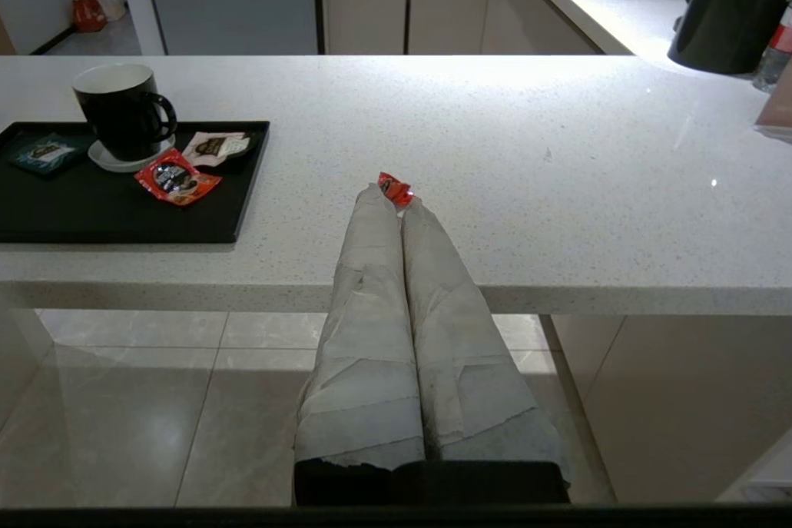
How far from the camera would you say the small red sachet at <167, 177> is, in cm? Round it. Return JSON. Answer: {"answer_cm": 56}
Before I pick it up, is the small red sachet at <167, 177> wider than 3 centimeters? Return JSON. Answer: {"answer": true}
